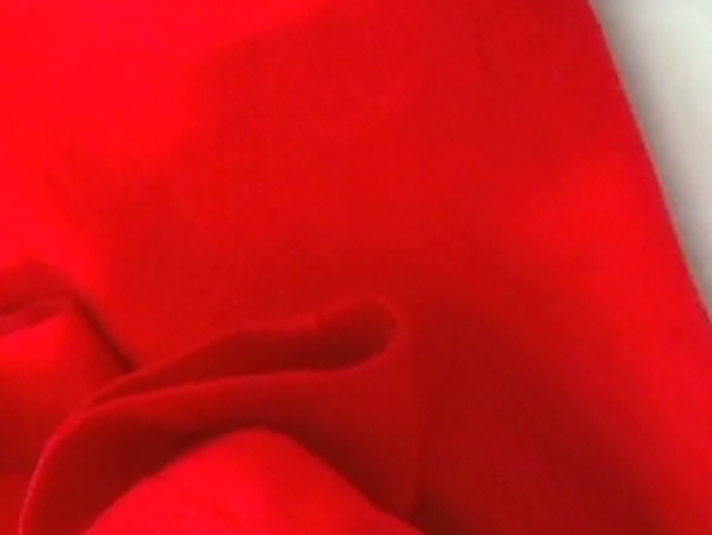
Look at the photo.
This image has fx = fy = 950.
Depth estimate for the surface at (550, 366), please. Use inches. Just the number. -> 5.1
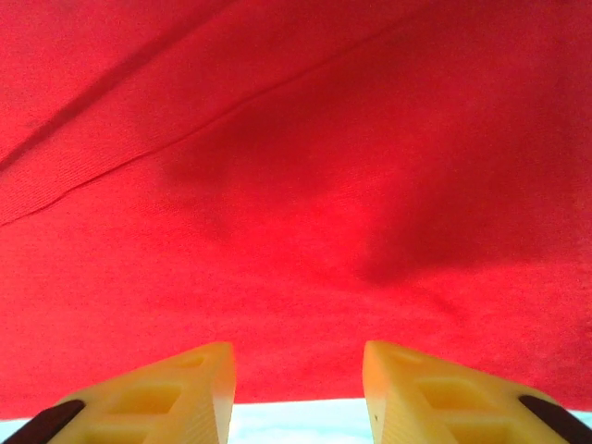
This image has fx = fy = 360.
Depth estimate for the surface at (288, 154), please. Use inches. Just the number. -> 3.5
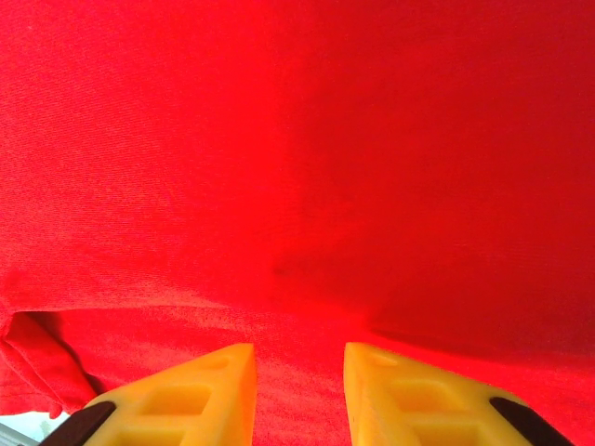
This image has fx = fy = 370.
Depth estimate for the surface at (80, 110), please. Use inches. Just the number. -> 4.1
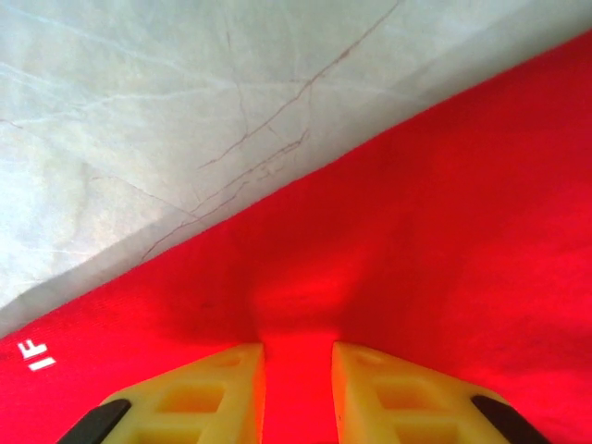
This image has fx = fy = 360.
Depth estimate for the surface at (256, 162), please. Use inches. Just the number. -> 2.8
